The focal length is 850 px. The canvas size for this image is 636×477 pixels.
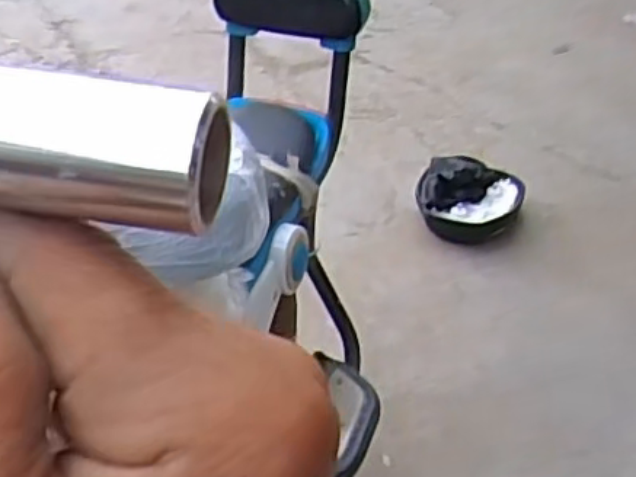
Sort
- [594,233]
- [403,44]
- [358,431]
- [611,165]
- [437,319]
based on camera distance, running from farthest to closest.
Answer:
[403,44]
[611,165]
[594,233]
[437,319]
[358,431]

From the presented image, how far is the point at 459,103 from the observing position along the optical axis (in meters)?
2.175

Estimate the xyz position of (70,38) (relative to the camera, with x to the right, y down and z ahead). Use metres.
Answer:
(-0.709, -0.573, 2.459)

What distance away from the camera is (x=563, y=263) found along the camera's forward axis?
1.653m

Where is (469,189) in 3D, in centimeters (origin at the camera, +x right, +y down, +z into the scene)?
(31.4, -10.1, 176.0)

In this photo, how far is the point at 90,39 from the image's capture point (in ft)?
8.058

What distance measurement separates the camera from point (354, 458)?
99.9 centimetres

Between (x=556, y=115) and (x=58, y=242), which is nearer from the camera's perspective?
(x=58, y=242)

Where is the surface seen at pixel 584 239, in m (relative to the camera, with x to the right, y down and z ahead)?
(0.549, 0.001, 1.747)

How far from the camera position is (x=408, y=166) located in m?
1.967

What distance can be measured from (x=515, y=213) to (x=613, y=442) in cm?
57.0

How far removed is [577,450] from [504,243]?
48.6 centimetres

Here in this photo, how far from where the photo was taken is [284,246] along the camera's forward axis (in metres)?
0.905

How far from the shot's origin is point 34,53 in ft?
7.941

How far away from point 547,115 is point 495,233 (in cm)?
54.0

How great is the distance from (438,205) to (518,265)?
205 mm

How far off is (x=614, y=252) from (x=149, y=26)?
4.902 ft

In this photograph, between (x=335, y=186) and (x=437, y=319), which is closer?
(x=437, y=319)

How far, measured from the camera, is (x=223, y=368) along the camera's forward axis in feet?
0.414

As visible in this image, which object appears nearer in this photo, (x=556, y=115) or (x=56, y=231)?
(x=56, y=231)

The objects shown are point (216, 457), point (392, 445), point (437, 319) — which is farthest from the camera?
point (437, 319)

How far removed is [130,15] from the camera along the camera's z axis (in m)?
2.547

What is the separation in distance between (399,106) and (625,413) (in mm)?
1048
